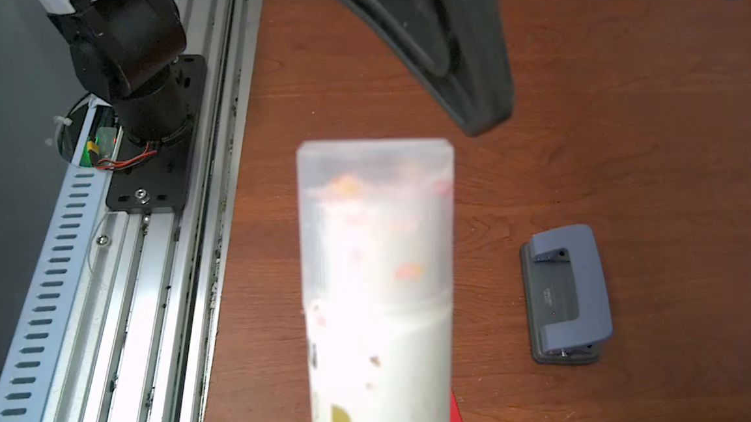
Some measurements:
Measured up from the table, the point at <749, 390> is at 0.0 inches.
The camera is 14.2 inches above the table.
